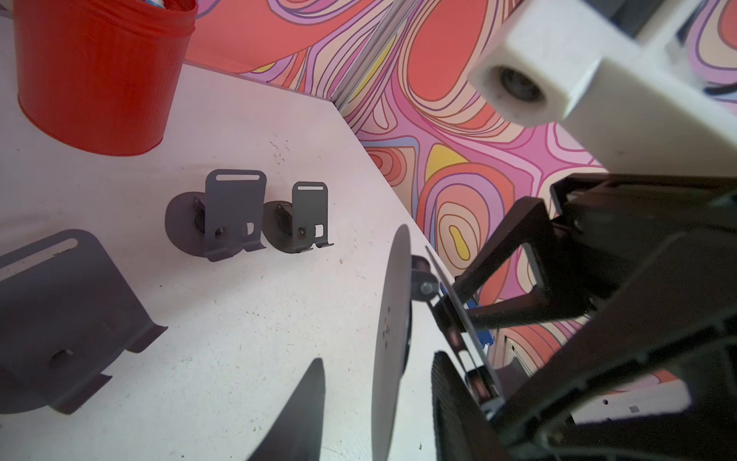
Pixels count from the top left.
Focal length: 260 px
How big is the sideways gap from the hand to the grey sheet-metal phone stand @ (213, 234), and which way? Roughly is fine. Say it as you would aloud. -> Fifteen centimetres left
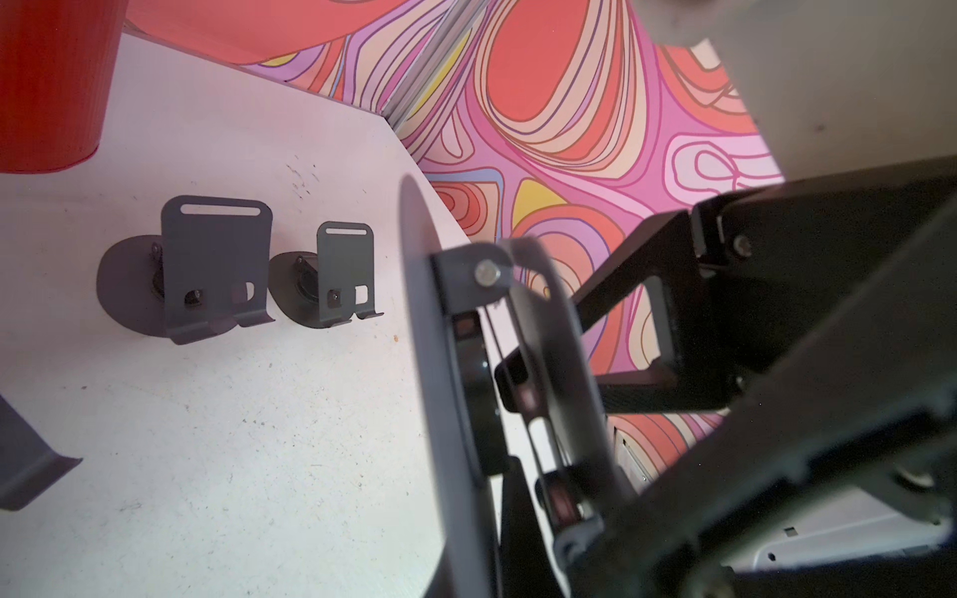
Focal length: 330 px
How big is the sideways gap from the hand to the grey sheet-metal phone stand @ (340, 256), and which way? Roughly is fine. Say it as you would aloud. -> Twelve centimetres left
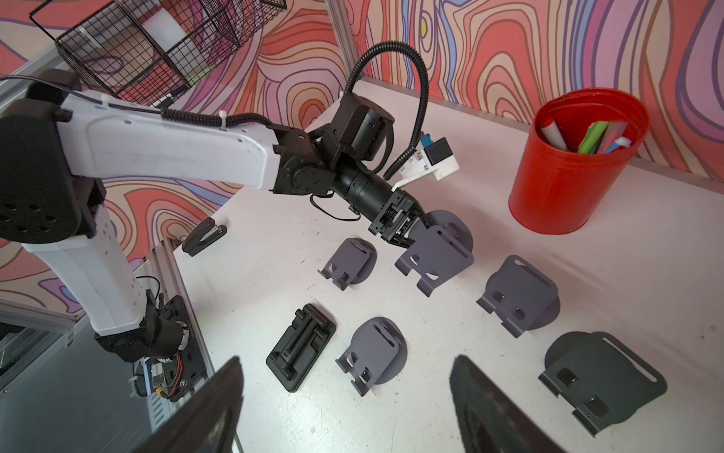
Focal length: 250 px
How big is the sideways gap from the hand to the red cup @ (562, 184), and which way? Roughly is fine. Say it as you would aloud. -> Twenty-six centimetres right
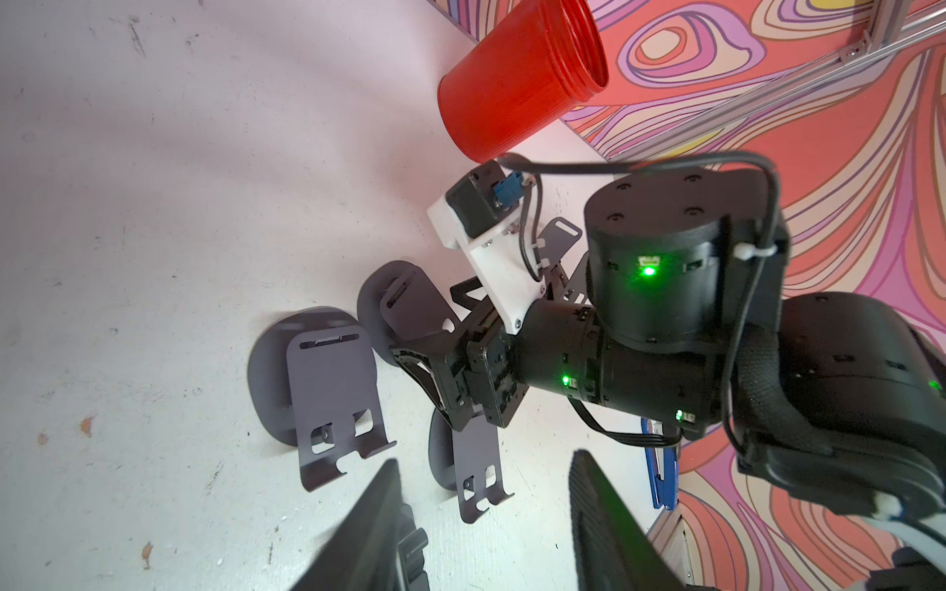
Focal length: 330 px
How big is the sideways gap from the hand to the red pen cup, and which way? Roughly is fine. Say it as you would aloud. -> Six centimetres right
